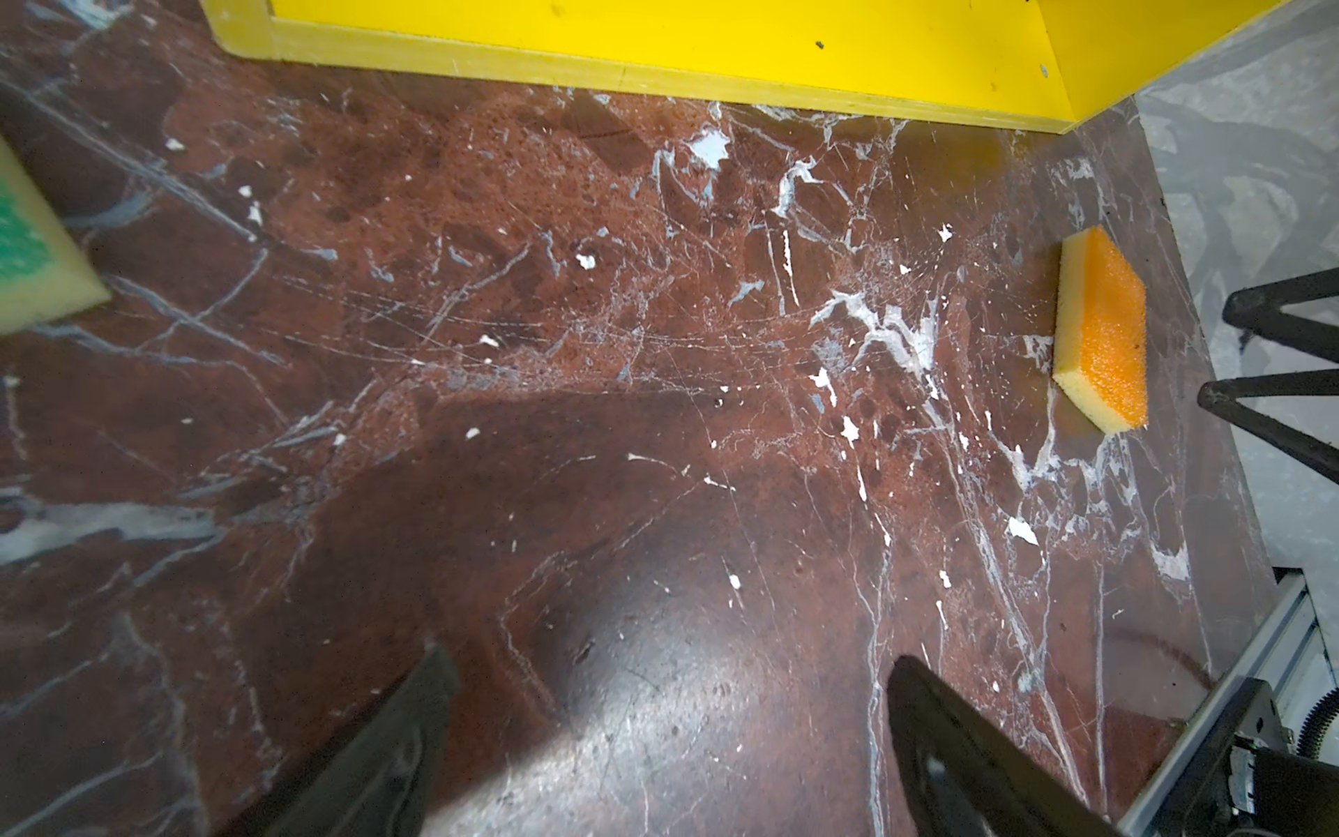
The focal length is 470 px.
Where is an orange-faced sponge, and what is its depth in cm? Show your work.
Location: (1099, 373)
Endpoints: (1097, 227), (1101, 429)
Apparent size = sqrt((1101 - 1097)^2 + (429 - 227)^2) = 202 px
Physical size ≈ 13.0 cm
Distance from the camera = focal length * physical size / apparent size = 470 * 13.0 / 202 = 30.2 cm
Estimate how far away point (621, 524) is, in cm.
14.8
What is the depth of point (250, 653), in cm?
10.3
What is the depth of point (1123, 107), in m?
0.453
